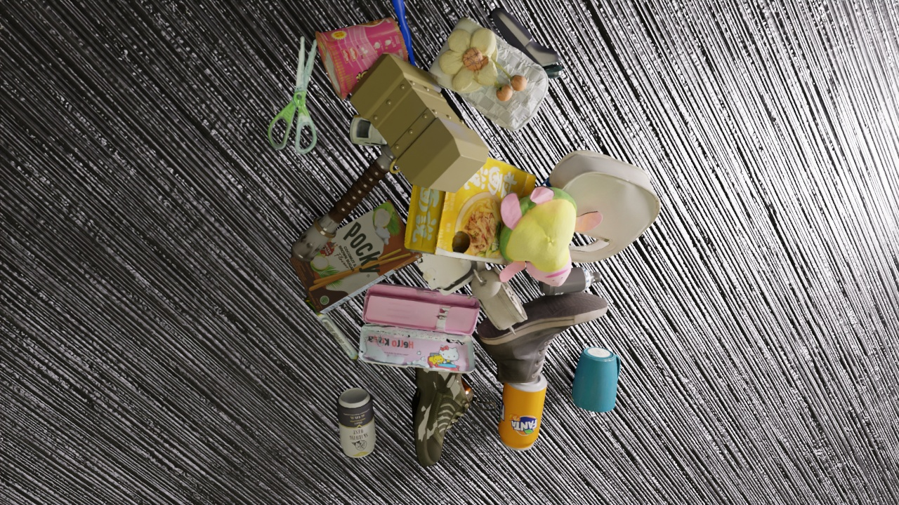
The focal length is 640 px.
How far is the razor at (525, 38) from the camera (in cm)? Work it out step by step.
Edges: (491, 12), (560, 71)
Actual size across the line of sight ~ 14.0 cm
Size in pixels = sqrt((560 - 491)**2 + (71 - 12)**2) = 91 px
Depth = focal length * actual size / size in pixels = 640 * 14.0 / 91 = 98.5 cm
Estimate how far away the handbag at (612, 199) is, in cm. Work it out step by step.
Edges: (577, 150), (608, 257)
Actual size across the line of sight ~ 19.0 cm
Size in pixels = sqrt((608 - 577)**2 + (257 - 150)**2) = 111 px
Depth = focal length * actual size / size in pixels = 640 * 19.0 / 111 = 109.5 cm
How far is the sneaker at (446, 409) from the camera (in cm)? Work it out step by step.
Edges: (442, 371), (432, 465)
Actual size across the line of sight ~ 17.1 cm
Size in pixels = sqrt((442 - 432)**2 + (465 - 371)**2) = 95 px
Depth = focal length * actual size / size in pixels = 640 * 17.1 / 95 = 115.2 cm
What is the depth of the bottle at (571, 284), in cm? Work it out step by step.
Edges: (547, 295), (593, 271)
Actual size across the line of sight ~ 9.3 cm
Size in pixels = sqrt((593 - 547)**2 + (295 - 271)**2) = 52 px
Depth = focal length * actual size / size in pixels = 640 * 9.3 / 52 = 114.5 cm
